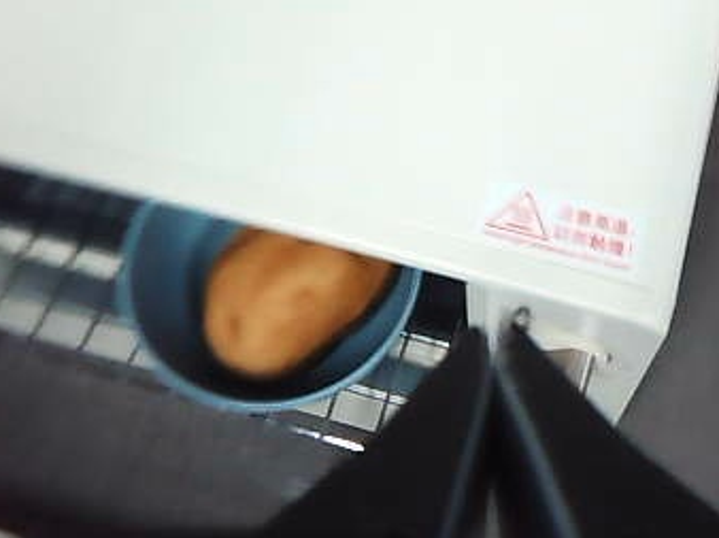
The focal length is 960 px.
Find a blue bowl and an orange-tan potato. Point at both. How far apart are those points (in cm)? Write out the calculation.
Blue bowl: pixel (156, 294), depth ≈ 38.9 cm
Orange-tan potato: pixel (290, 303), depth ≈ 38.3 cm
Difference across the image ≈ 5.5 cm
Depth difference = 38.9 - 38.3 = 0.6 cm
Straight-line distance = √(difference across the image² + depth difference²) = √(5.5² + 0.6²) = 5.5 cm
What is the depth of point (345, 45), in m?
0.34
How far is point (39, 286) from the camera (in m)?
0.51
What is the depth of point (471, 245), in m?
0.31
